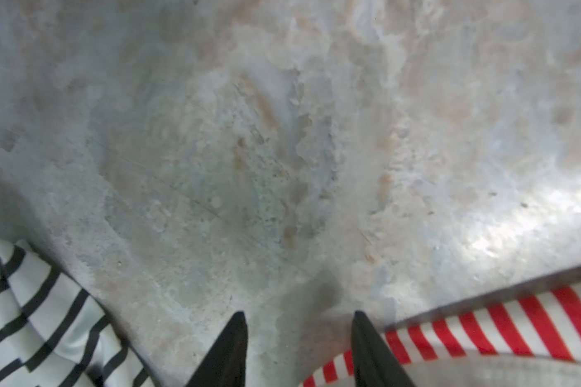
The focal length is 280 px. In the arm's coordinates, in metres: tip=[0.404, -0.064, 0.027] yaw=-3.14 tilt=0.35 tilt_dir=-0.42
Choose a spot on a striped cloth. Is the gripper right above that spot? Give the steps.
Striped cloth: at (13, 340)
Spot straight below the gripper: (316, 273)
Error right in the picture ~ -0.142 m
Error up in the picture ~ -0.042 m
Picture right, in the arm's axes = (cos(yaw), sin(yaw)) = (cos(-3.14), sin(-3.14)) = (-1.000, -0.002)
Picture up, in the arm's axes = (-sin(yaw), cos(yaw)) = (0.002, -1.000)
Move = error right * picture right + error up * picture up = -0.142 * (-1.000, -0.002) + (-0.042) * (0.002, -1.000) = (0.142, 0.042) m
New position = tip + move = (0.404, -0.064) + (0.142, 0.042) = (0.546, -0.022) m
Length of the move = sqrt(0.142**2 + 0.042**2) = 0.148 m
Lined up (within 0.02 m)? 0.148 >= 0.02, so no
